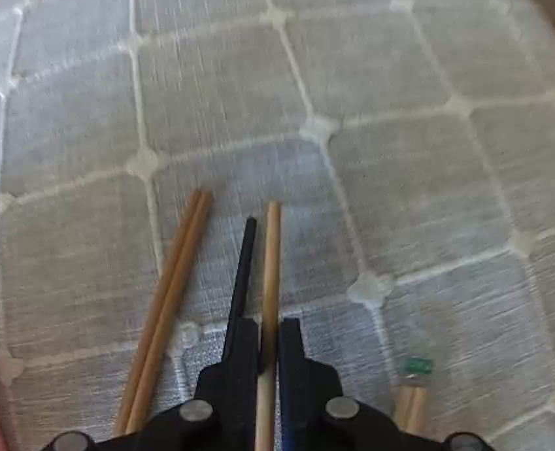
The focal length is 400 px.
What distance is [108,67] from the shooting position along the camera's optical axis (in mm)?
171

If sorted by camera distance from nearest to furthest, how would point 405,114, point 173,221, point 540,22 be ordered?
point 173,221 < point 405,114 < point 540,22

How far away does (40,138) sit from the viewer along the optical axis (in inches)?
6.18

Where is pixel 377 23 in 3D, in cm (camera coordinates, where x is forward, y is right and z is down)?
(18.6, 5.2, -10.5)

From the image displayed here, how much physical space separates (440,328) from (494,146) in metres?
0.088

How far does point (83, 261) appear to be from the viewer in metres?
0.140

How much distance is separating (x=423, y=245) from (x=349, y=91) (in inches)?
2.94

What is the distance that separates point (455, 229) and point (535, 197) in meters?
0.049

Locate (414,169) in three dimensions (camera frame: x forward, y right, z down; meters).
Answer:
(0.158, 0.057, -0.023)

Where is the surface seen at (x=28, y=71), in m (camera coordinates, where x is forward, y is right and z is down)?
(0.170, -0.129, -0.081)

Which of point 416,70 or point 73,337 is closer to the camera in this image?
point 73,337

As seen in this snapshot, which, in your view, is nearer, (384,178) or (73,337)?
(73,337)

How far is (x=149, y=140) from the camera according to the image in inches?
6.24

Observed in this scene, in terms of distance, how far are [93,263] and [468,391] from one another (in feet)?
0.489

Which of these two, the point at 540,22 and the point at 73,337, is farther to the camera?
the point at 540,22

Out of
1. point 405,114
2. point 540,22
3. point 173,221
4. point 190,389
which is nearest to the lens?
point 190,389

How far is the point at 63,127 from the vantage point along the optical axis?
15.9cm

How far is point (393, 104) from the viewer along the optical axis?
0.169 metres

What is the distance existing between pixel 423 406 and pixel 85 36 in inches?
9.03

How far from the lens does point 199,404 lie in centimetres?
8.1

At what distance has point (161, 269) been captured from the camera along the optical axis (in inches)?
5.53

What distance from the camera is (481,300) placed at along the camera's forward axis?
141mm
